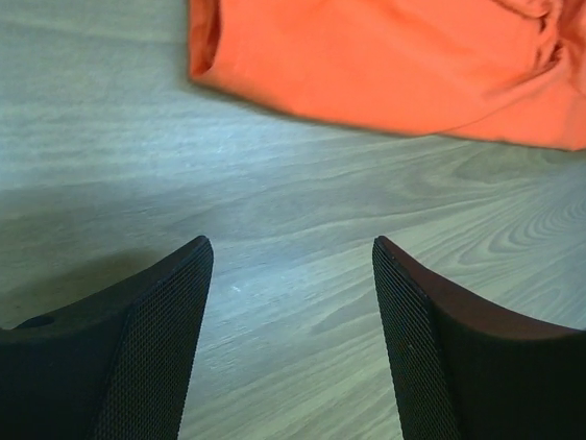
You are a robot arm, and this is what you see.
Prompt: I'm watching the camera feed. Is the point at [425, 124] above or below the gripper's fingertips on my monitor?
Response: above

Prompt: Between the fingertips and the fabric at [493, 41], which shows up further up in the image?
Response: the fabric at [493, 41]

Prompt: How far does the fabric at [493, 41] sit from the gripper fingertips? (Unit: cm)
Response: about 29.5 cm

